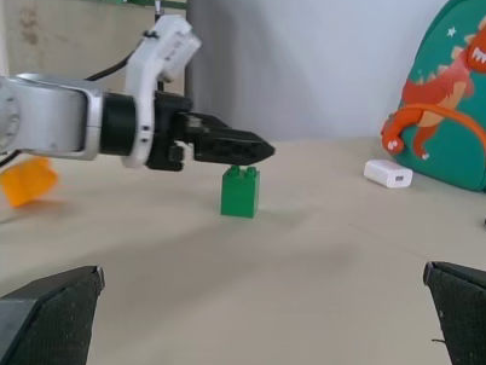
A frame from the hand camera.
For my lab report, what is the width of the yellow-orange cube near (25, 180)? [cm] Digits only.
4.8
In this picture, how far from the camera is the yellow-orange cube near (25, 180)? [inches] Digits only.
16.6
